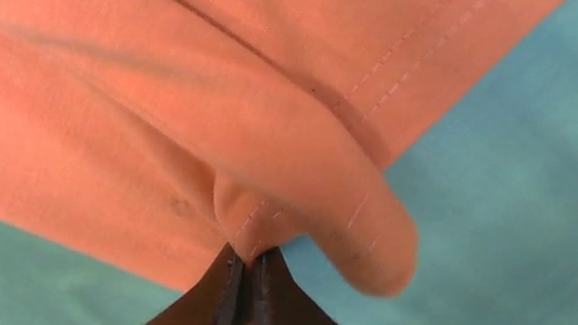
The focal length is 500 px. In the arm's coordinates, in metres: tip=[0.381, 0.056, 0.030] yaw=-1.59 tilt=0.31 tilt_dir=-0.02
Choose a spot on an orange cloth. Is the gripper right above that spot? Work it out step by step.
Orange cloth: at (151, 74)
Spot straight below the gripper: (252, 243)
Offset right in the image ≈ -0.022 m
Offset up in the image ≈ 0.056 m
Image right, in the arm's axes = (cos(yaw), sin(yaw)) = (cos(-1.59), sin(-1.59)) = (-0.019, -1.000)
Image up, in the arm's axes = (-sin(yaw), cos(yaw)) = (1.000, -0.019)
Move = offset right × image right + offset up × image up = -0.022 × (-0.019, -1.000) + 0.056 × (1.000, -0.019) = (0.056, 0.021) m
Goal = tip + move = (0.381, 0.056) + (0.056, 0.021) = (0.437, 0.077) m
Length of the move = √(0.056² + 0.021²) = 0.060 m
Lined up (within 0.02 m)? 0.060 ≥ 0.02, so no
